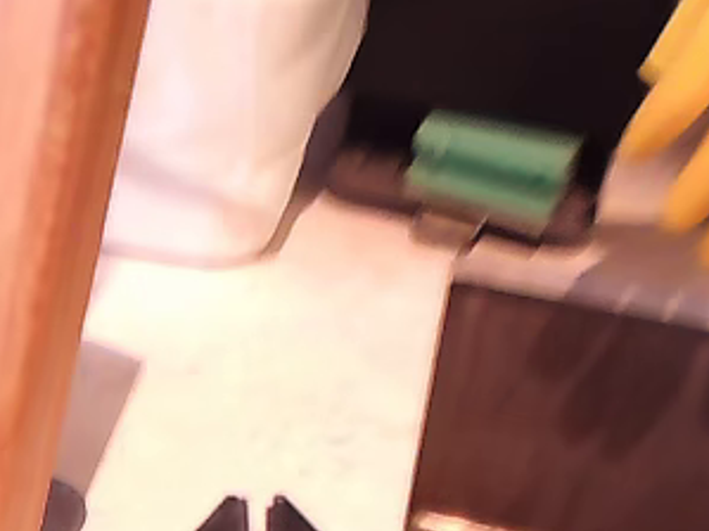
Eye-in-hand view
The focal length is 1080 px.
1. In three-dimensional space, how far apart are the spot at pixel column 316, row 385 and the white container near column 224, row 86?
152 millimeters
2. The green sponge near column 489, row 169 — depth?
It's 654 millimeters away.
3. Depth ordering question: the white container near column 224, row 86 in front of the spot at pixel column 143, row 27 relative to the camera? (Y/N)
N
